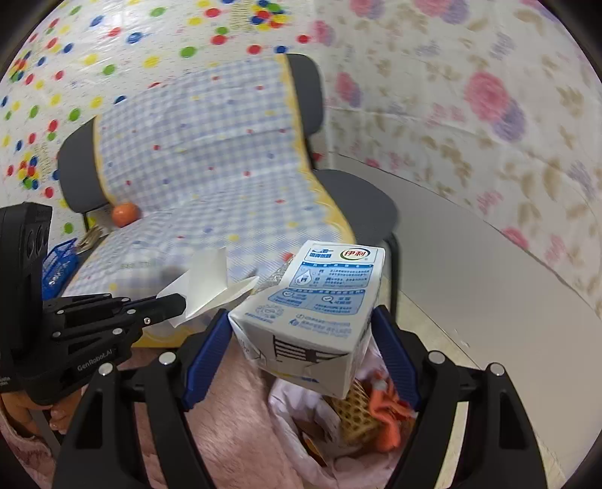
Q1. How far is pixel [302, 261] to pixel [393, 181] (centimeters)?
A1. ~60.0 cm

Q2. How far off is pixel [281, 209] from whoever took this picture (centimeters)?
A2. ~39.6 cm

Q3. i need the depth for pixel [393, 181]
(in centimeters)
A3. ~64.1 cm

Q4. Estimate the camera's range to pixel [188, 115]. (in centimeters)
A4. ~45.9 cm

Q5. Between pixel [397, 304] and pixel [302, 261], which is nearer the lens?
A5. pixel [302, 261]

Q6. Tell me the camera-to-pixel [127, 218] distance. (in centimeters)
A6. ~49.4 cm

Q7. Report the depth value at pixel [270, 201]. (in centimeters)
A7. ~43.6 cm

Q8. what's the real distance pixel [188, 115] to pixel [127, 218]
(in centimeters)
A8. ~31.5 cm

